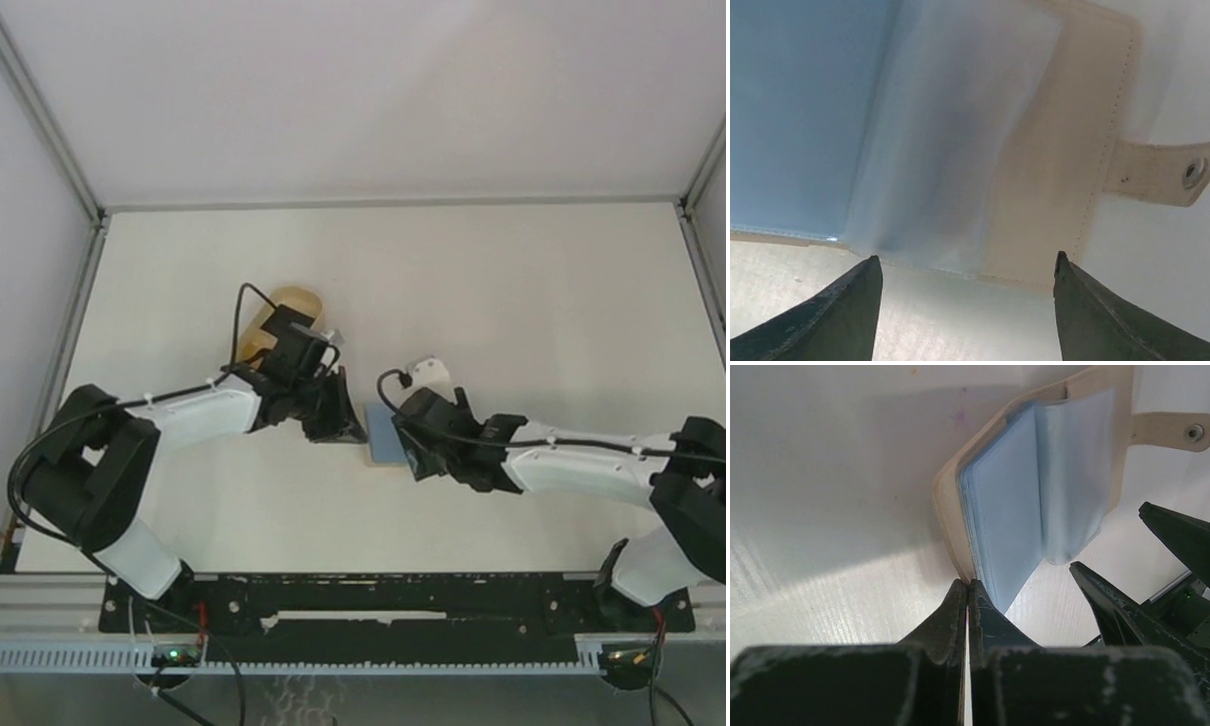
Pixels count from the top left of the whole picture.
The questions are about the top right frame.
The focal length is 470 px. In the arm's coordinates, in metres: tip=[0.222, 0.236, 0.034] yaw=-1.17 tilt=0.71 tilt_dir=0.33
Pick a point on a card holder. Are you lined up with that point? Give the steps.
Card holder: at (1076, 119)
Where the gripper would land if lowered vertically: (962, 247)
Gap right in the image ≈ 0.043 m
Gap up in the image ≈ 0.047 m
Image right, in the arm's axes = (cos(yaw), sin(yaw)) = (cos(-1.17), sin(-1.17)) = (0.390, -0.921)
Image up, in the arm's axes = (-sin(yaw), cos(yaw)) = (0.921, 0.390)
Move = gap right · image right + gap up · image up = 0.043 · (0.390, -0.921) + 0.047 · (0.921, 0.390) = (0.060, -0.021) m
New position = tip + move = (0.222, 0.236) + (0.060, -0.021) = (0.282, 0.215) m
Distance to move = √(0.060² + (-0.021)²) = 0.064 m
Lined up (within 0.02 m)? 0.064 ≥ 0.02, so no
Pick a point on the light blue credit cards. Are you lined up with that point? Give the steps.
Light blue credit cards: at (770, 97)
Where the gripper would land if lowered vertically: (962, 247)
Gap right in the image ≈ -0.061 m
Gap up in the image ≈ 0.053 m
Image right, in the arm's axes = (cos(yaw), sin(yaw)) = (cos(-1.17), sin(-1.17)) = (0.390, -0.921)
Image up, in the arm's axes = (-sin(yaw), cos(yaw)) = (0.921, 0.390)
Move = gap right · image right + gap up · image up = -0.061 · (0.390, -0.921) + 0.053 · (0.921, 0.390) = (0.025, 0.077) m
New position = tip + move = (0.222, 0.236) + (0.025, 0.077) = (0.247, 0.313) m
Distance to move = √(0.025² + 0.077²) = 0.081 m
Lined up (within 0.02 m)? 0.081 ≥ 0.02, so no
